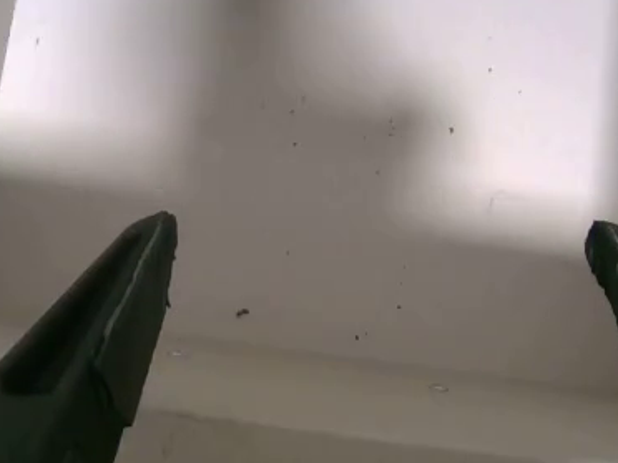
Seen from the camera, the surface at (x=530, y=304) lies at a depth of 26.7 centimetres.
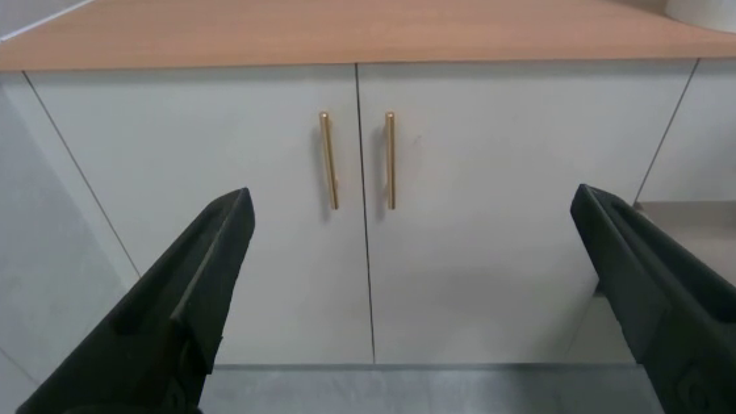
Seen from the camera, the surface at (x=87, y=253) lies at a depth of 68.3 centimetres.
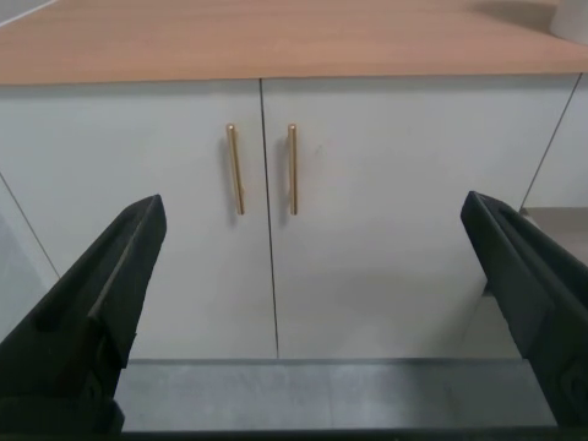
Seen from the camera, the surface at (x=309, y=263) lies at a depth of 72.4 centimetres.
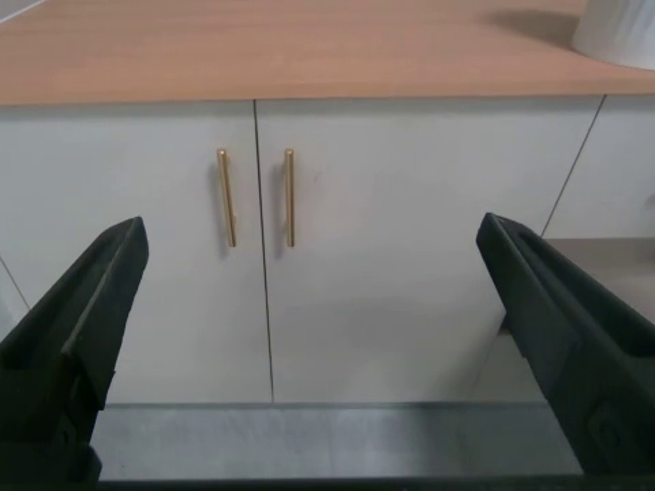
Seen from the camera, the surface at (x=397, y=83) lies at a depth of 49.4 centimetres.
